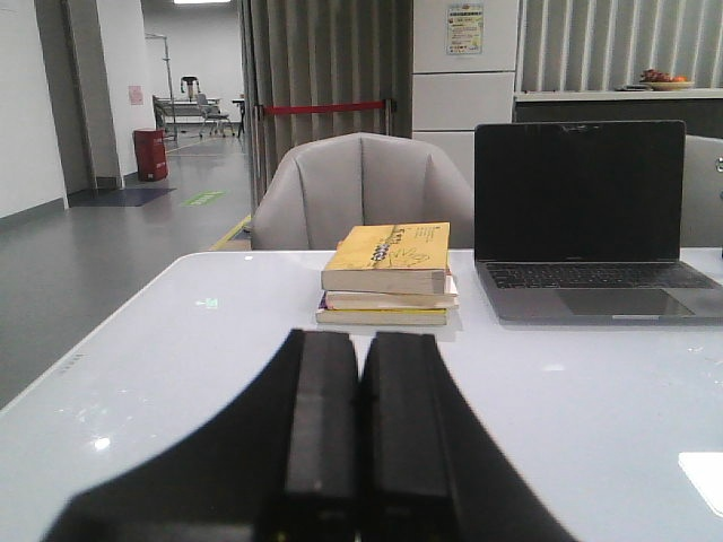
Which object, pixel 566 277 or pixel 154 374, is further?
pixel 566 277

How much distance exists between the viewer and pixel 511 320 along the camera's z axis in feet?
2.152

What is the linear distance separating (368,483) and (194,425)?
0.439 meters

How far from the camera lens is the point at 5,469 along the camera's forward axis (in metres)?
0.424

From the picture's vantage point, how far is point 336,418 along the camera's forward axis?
0.288 feet

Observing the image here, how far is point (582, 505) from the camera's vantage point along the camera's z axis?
37.4 cm

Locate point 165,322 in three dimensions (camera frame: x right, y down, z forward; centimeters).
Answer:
(-24.2, 9.4, 68.4)

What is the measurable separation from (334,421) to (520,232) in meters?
0.792

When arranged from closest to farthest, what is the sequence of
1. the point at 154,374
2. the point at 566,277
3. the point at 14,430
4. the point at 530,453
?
the point at 530,453 < the point at 14,430 < the point at 154,374 < the point at 566,277

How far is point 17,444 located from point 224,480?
19.10 inches

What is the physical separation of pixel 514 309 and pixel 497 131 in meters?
0.287

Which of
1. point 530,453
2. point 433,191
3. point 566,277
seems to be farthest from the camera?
point 433,191

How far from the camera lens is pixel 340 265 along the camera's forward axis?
67.1 centimetres

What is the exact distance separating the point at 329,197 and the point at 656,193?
64.0cm

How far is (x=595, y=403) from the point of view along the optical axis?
0.488 meters

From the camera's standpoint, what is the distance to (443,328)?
25.31 inches

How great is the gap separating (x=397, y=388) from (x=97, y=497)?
47mm

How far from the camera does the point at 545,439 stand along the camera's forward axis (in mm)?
441

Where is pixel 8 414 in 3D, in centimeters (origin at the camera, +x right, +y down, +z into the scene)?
(-31.5, 15.1, 49.7)

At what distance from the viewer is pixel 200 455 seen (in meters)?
0.074

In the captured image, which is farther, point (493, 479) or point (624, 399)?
point (624, 399)

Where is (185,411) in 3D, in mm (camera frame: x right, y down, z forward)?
(-156, 147, 493)

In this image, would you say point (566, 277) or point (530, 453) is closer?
point (530, 453)
